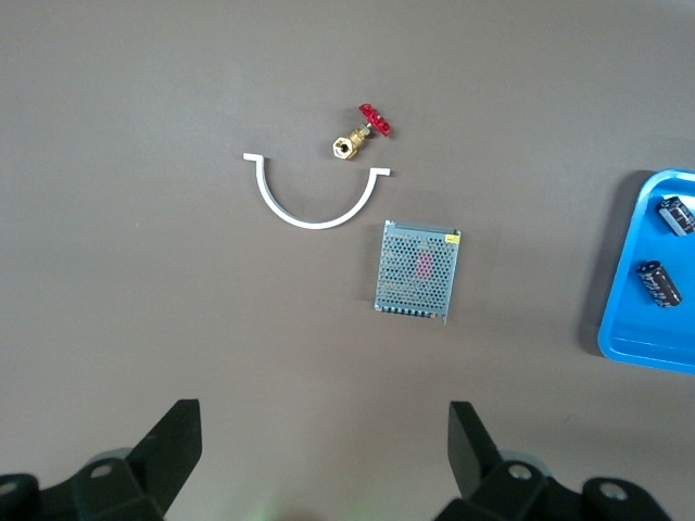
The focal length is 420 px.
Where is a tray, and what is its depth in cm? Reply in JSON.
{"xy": [623, 339], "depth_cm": 59.8}
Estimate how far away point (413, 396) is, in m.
0.638
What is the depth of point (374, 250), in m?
0.600
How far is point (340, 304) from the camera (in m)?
0.618
